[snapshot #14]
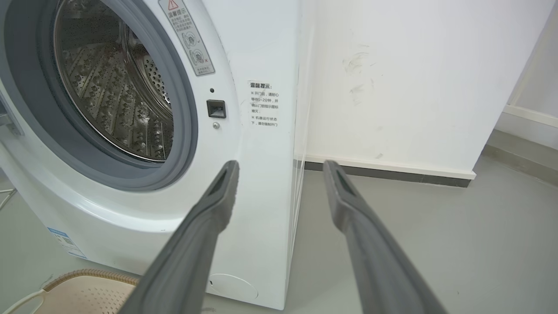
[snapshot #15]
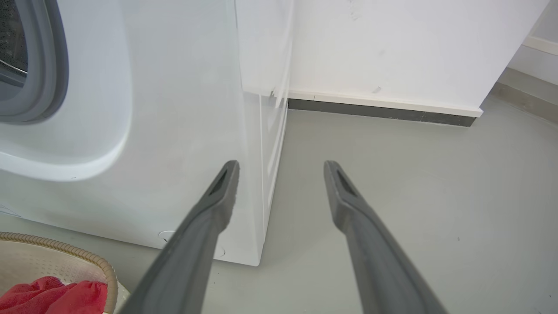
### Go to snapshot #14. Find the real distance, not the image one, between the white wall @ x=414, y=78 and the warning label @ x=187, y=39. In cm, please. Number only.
75.3

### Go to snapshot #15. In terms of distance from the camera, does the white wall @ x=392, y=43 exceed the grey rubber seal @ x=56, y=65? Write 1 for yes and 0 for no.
1

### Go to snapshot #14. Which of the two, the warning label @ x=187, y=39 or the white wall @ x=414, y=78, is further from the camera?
white wall

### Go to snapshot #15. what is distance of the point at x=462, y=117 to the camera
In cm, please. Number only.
74.8

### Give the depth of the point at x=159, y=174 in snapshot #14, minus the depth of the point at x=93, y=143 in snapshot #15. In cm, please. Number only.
10.1

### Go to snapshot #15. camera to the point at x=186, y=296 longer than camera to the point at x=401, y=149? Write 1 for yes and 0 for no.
0

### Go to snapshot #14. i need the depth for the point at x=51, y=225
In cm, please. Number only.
49.0

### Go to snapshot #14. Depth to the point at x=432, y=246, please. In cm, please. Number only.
64.3

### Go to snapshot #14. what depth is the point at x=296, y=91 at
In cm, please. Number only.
21.7

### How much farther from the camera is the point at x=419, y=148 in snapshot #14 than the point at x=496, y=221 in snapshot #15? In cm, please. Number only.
32.5

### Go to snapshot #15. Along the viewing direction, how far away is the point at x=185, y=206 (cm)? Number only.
26.9

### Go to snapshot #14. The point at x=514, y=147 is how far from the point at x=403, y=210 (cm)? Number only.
83.0

